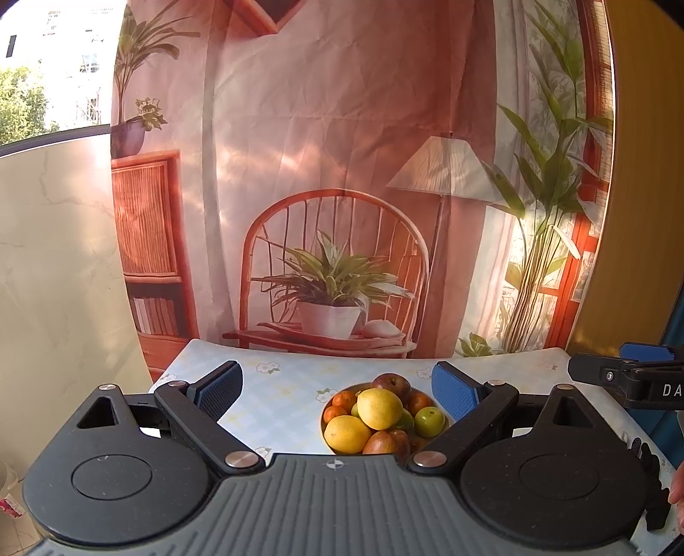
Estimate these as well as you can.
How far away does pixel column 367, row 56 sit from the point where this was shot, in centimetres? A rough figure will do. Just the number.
49
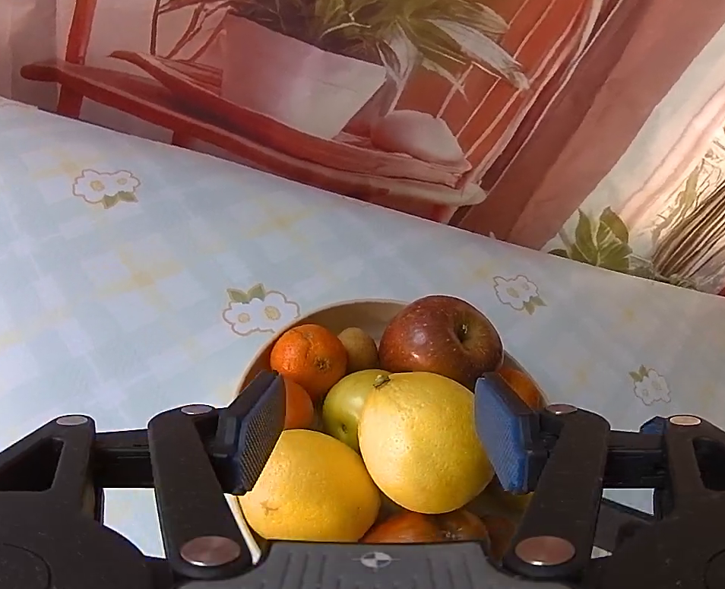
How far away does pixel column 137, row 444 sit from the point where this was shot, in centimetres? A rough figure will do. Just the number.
10
